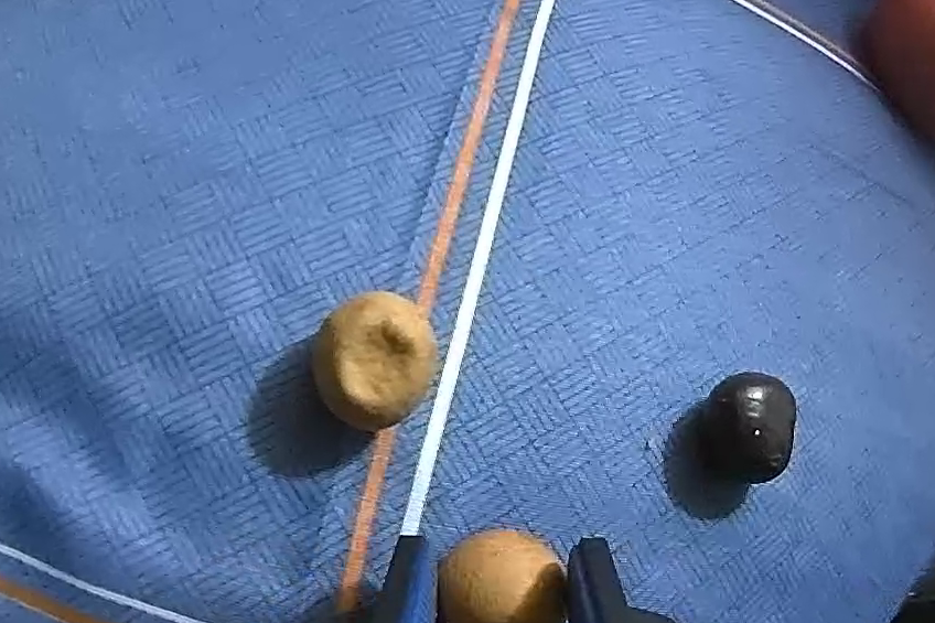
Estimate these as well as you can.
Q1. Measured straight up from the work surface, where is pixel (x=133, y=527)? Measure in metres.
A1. ~0.000 meters

